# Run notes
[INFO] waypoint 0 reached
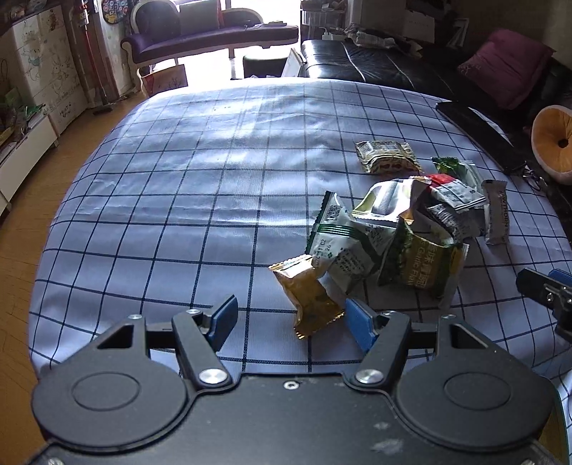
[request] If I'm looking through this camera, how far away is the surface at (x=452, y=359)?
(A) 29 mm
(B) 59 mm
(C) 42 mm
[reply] B
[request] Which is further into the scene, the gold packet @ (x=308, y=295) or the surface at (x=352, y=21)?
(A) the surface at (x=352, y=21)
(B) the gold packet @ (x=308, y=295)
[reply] A
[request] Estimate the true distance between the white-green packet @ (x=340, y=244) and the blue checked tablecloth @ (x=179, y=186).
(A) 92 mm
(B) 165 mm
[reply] B
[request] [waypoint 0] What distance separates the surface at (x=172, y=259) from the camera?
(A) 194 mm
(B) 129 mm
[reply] A
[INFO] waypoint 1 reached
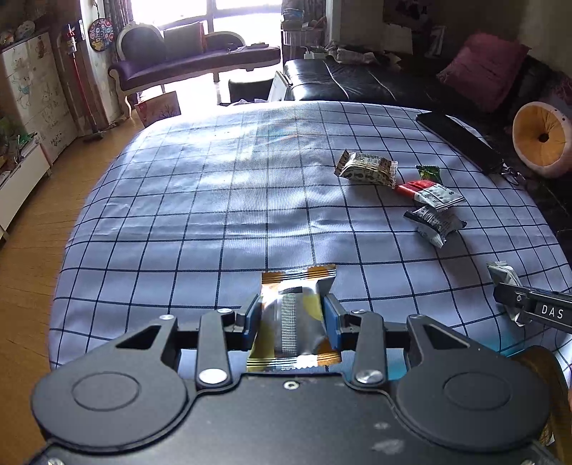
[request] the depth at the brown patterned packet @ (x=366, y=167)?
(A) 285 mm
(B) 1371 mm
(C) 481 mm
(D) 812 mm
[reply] A
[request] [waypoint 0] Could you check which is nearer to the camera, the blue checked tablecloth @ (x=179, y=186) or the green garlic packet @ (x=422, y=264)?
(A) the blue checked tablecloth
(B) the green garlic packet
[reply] B
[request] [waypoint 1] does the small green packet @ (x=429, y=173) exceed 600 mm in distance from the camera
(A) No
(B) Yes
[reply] A
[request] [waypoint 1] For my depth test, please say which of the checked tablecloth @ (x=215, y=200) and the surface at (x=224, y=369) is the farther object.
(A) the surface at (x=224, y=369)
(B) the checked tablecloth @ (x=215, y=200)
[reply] B
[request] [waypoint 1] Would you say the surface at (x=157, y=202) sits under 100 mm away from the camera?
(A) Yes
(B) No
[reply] B
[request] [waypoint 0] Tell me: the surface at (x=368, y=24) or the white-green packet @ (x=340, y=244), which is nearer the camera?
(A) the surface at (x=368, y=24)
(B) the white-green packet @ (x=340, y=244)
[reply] B
